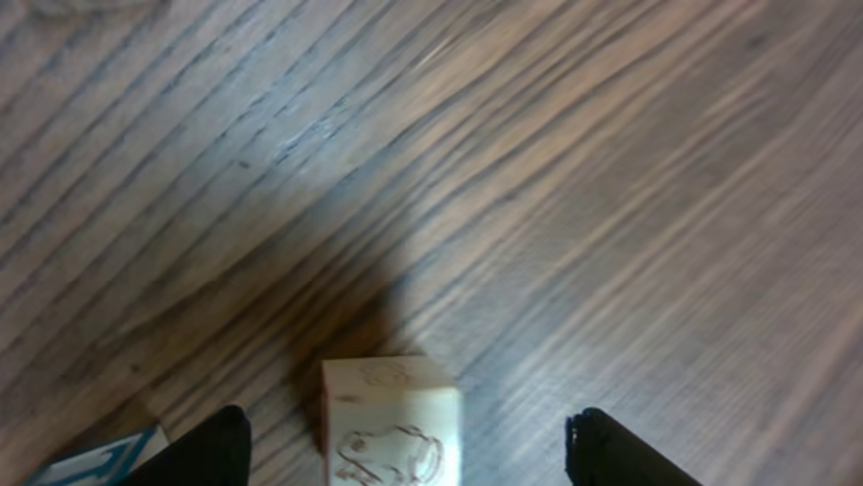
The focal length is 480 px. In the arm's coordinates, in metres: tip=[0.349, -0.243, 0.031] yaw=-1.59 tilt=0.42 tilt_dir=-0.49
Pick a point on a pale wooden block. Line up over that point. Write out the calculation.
Pale wooden block: at (392, 454)
Where the gripper would land: (393, 411)
Gap right in the image ≈ 0.000 m
Gap up in the image ≈ -0.010 m
Image right, in the arm's axes = (cos(yaw), sin(yaw)) = (cos(-1.59), sin(-1.59)) = (-0.019, -1.000)
Image up, in the arm's axes = (-sin(yaw), cos(yaw)) = (1.000, -0.019)
Move = gap right × image right + gap up × image up = 0.000 × (-0.019, -1.000) + (-0.010) × (1.000, -0.019) = (-0.010, 0.000) m
New position = tip + move = (0.349, -0.243) + (-0.010, 0.000) = (0.339, -0.243) m
Distance to move = √((-0.010)² + 0.000²) = 0.010 m
Lined up before the move (within 0.02 m)? 0.010 < 0.02, so yes
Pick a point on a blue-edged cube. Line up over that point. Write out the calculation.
Blue-edged cube: at (69, 476)
Where the gripper would land: (393, 411)
Gap right in the image ≈ -0.073 m
Gap up in the image ≈ -0.018 m
Image right, in the arm's axes = (cos(yaw), sin(yaw)) = (cos(-1.59), sin(-1.59)) = (-0.019, -1.000)
Image up, in the arm's axes = (-sin(yaw), cos(yaw)) = (1.000, -0.019)
Move = gap right × image right + gap up × image up = -0.073 × (-0.019, -1.000) + (-0.018) × (1.000, -0.019) = (-0.017, 0.073) m
New position = tip + move = (0.349, -0.243) + (-0.017, 0.073) = (0.332, -0.170) m
Distance to move = √((-0.017)² + 0.073²) = 0.075 m
Lined up before the move (within 0.02 m)? 0.075 ≥ 0.02, so no
